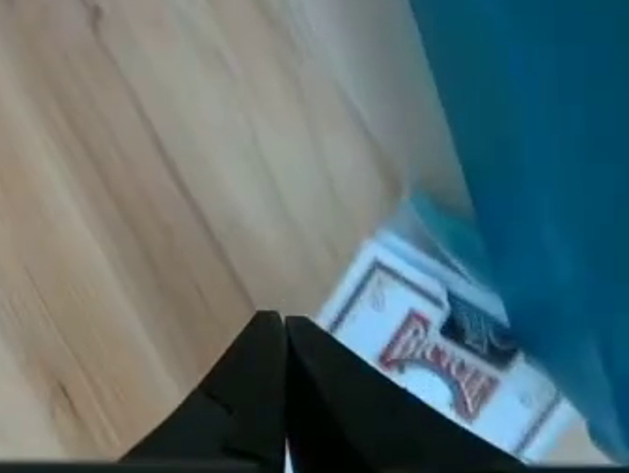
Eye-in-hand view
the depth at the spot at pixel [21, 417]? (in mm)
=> 183
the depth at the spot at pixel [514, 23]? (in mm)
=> 173
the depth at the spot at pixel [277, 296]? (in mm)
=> 179
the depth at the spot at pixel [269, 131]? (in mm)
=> 177
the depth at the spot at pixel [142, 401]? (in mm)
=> 182
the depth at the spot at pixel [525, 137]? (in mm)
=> 173
